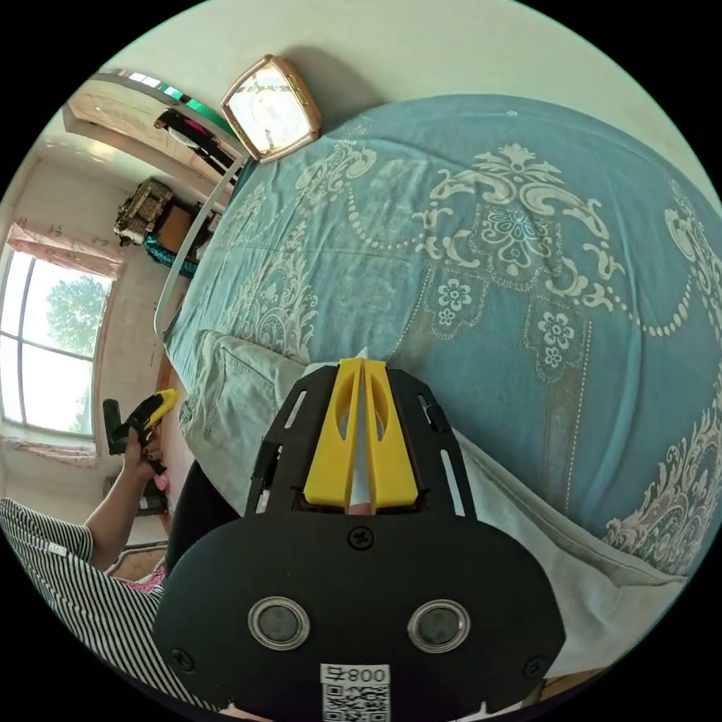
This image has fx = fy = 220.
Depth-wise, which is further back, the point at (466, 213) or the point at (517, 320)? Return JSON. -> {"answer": "point at (466, 213)"}
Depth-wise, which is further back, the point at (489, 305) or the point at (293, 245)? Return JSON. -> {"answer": "point at (293, 245)"}
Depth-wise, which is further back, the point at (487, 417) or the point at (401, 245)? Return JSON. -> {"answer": "point at (401, 245)"}
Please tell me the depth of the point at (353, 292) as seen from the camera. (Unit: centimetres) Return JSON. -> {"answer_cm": 35}
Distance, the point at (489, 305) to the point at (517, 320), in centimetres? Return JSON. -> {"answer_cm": 4}
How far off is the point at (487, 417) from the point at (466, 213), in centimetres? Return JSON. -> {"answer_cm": 29}
